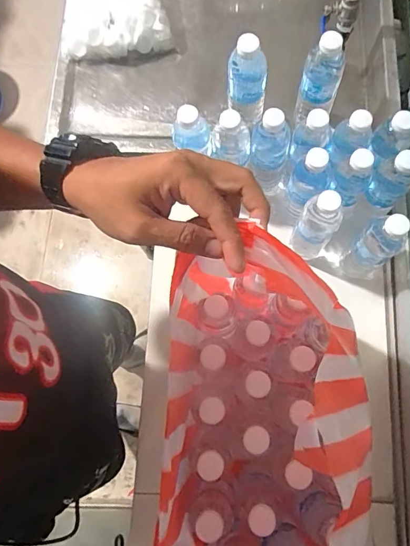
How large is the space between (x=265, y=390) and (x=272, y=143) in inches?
15.38

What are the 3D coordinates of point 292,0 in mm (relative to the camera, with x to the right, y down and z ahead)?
(196, -607, 902)

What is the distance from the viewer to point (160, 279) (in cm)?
73.6

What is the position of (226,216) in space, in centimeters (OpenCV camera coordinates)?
(1.6, -4.2, 30.3)

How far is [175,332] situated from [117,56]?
21.65 inches

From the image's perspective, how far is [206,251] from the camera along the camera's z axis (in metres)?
0.322

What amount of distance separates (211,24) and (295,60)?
0.654 feet

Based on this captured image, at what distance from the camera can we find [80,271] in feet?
5.723

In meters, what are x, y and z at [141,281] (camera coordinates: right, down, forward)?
(-0.257, 0.034, 1.702)

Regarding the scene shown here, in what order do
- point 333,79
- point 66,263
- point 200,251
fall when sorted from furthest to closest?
point 66,263 > point 333,79 > point 200,251

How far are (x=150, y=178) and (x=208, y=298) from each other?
26.2cm

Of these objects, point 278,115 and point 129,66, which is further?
point 129,66

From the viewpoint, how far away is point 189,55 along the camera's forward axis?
0.859 m

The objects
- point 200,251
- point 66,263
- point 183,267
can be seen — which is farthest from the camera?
point 66,263

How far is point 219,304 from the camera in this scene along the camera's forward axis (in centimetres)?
54.2

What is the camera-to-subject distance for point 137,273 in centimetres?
171.4

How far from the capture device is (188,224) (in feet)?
1.045

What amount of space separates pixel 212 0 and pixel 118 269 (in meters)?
1.090

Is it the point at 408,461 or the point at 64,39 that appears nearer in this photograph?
the point at 408,461

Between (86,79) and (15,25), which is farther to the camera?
(15,25)

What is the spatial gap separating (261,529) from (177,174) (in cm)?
41.3

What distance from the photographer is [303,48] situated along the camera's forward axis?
892 mm

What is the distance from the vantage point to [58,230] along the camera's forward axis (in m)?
1.738
